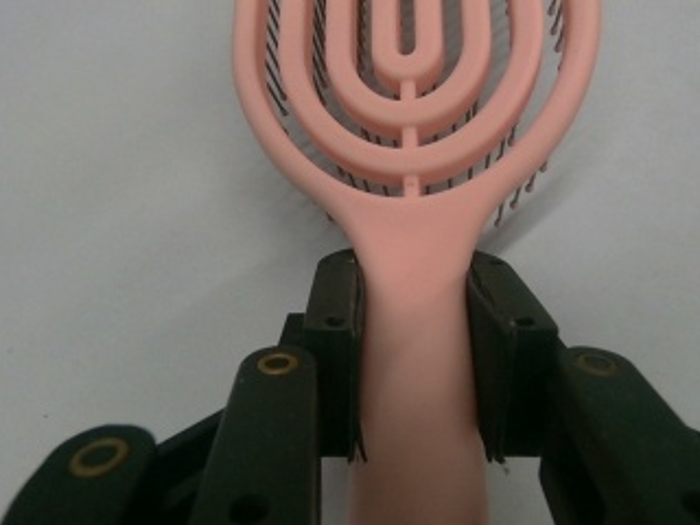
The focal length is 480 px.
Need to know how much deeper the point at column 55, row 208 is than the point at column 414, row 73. 42 mm.
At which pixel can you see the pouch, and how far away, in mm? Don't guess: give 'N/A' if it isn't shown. N/A
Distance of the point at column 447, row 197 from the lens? 81 mm.
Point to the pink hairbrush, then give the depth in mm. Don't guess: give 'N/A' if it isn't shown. column 412, row 99, 84 mm
